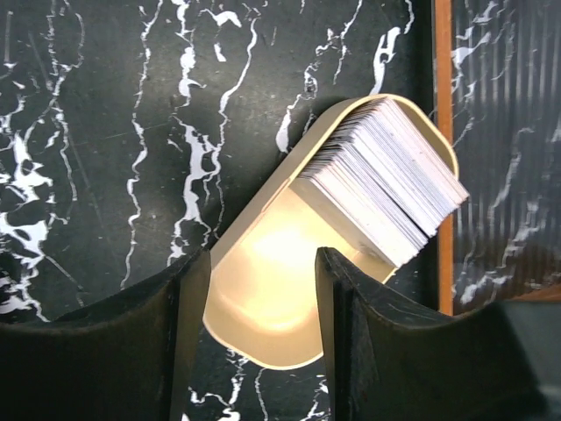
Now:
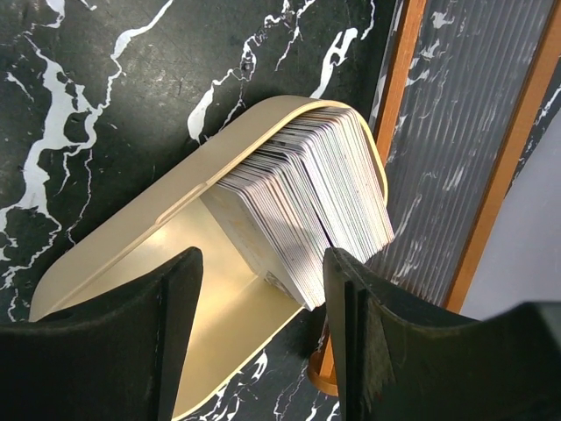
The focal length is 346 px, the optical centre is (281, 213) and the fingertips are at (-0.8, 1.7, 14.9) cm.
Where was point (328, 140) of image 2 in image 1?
[372, 126]
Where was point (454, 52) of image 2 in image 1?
[516, 4]
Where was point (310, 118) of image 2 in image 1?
[358, 113]
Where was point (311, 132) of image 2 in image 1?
[357, 123]
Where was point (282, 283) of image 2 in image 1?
[371, 249]
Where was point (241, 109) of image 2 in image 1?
[313, 120]
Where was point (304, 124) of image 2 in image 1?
[353, 119]
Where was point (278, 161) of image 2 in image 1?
[336, 151]
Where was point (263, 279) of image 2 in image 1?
[358, 249]
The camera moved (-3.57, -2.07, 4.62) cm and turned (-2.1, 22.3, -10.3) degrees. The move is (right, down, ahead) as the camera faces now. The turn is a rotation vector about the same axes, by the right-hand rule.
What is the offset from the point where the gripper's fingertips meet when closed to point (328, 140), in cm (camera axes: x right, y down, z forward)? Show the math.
In image 1: (372, 126)
Lens distortion: small
With the camera's turn undone = (372, 126) rotated by (2.1, -22.3, 10.3) degrees = (251, 121)
Parallax in x = 251 - 328 = -77 px
Pixels from centre = 251 - 281 = -30 px
Depth = (focal length * move right - pixels from centre * move ahead) / parallax = (346 * (-3.57) - (-30) * 4.62) / (-77) = (-1235.22 - (-138.6)) / (-77) = -1096.62 / (-77) = 14.2 cm
Right of the camera = (x - centre x) * depth / focal length = (328 - 281) * 14.2 / 346 = 1.9 cm
Down from the camera = (y - centre y) * depth / focal length = (140 - 213) * 14.2 / 346 = -3.0 cm
From the fingertips = (right, down, depth) - fingertips = (1.9, -3.0, 14.2) - (-0.8, 1.7, 14.9) = (2.7, -4.7, -0.7) cm
Would the fingertips close on that exact spot? no
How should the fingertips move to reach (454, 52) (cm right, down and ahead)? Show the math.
In image 1: (516, 4)
Lens distortion: small
With the camera's turn undone = (516, 4) rotated by (2.1, -22.3, 10.3) degrees = (384, 52)
Parallax in x = 384 - 454 = -70 px
Pixels from centre = 384 - 281 = 103 px
Depth = (focal length * move right - pixels from centre * move ahead) / parallax = (346 * (-3.57) - 103 * 4.62) / (-70) = (-1235.22 - 475.86) / (-70) = -1711.08 / (-70) = 24.4 cm
Right of the camera ≈ 12.4 cm
Down from the camera ≈ -11.5 cm
From the fingertips = (right, down, depth) - fingertips = (12.4, -11.5, 24.4) - (-0.8, 1.7, 14.9) = (13.2, -13.2, 9.5) cm
Would the fingertips close on that exact spot? no
